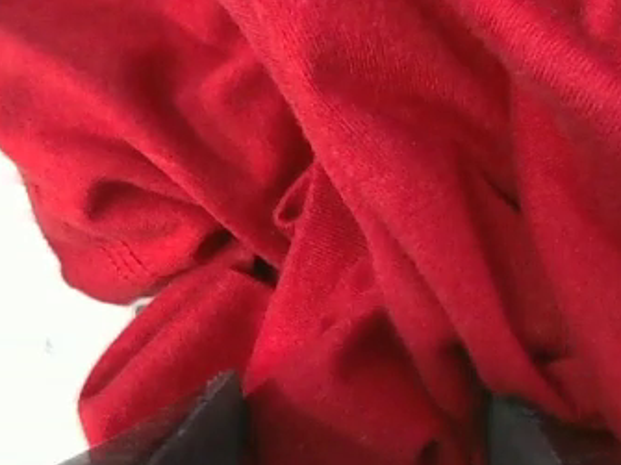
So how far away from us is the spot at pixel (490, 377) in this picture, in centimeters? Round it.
12 cm.
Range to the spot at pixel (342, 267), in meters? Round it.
0.15 m.
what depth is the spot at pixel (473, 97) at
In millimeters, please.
116 mm.
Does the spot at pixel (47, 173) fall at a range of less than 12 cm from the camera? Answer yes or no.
No.
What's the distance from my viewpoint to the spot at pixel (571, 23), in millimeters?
95 mm.
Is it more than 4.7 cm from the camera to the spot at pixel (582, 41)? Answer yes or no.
Yes.
